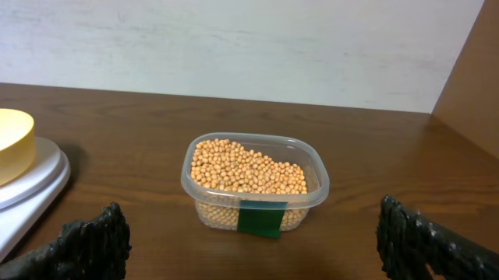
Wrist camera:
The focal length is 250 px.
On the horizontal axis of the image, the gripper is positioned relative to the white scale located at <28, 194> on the right.
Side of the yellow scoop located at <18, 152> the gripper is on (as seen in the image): right
